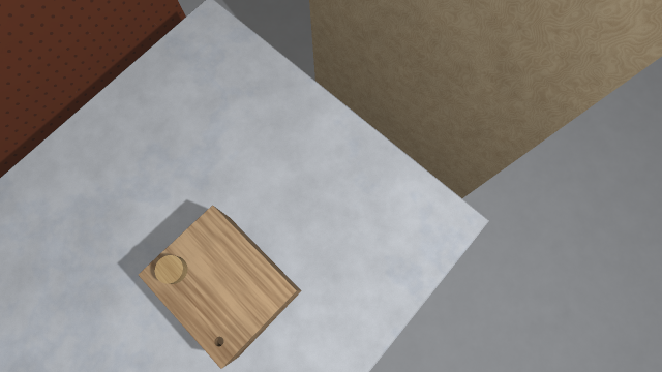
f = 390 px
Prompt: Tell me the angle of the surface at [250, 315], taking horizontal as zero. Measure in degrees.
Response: 0

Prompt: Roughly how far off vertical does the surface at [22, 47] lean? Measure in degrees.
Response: 0

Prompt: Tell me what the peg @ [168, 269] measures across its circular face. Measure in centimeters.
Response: 3

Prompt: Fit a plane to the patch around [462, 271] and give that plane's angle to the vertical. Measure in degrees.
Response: 90

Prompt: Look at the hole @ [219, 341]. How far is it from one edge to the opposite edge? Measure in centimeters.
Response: 1

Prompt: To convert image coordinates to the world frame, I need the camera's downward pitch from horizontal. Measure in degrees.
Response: 75

